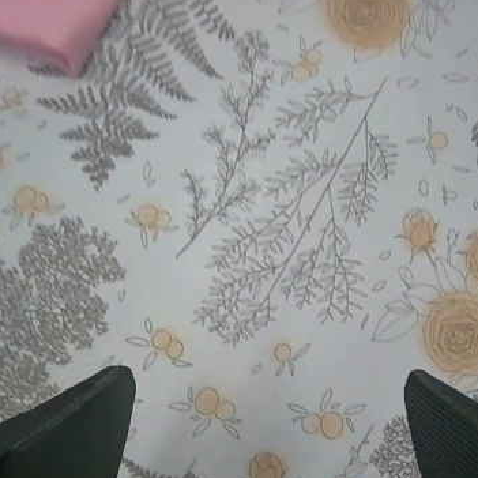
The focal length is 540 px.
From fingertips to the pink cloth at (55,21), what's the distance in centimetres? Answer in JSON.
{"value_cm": 22}

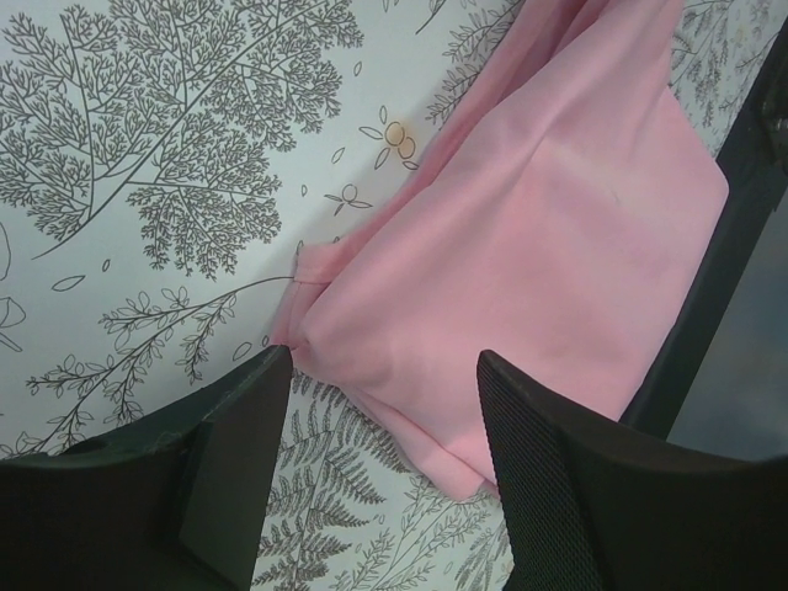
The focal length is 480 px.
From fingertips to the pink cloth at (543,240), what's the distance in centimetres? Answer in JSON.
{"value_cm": 9}

